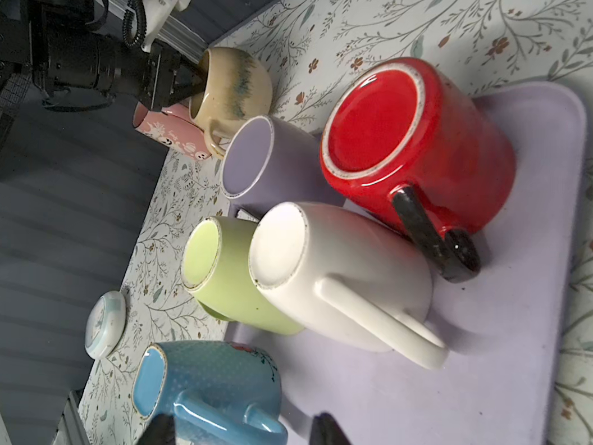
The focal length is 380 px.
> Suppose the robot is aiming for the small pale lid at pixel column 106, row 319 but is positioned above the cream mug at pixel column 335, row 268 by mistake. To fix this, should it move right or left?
left
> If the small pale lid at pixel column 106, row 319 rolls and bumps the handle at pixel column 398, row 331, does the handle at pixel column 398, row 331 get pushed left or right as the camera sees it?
right
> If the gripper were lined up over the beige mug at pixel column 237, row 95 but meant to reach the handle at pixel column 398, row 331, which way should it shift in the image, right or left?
right
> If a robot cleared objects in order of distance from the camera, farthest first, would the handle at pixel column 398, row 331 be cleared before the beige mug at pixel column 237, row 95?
no
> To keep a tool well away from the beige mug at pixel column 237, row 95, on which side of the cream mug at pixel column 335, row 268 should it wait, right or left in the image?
right
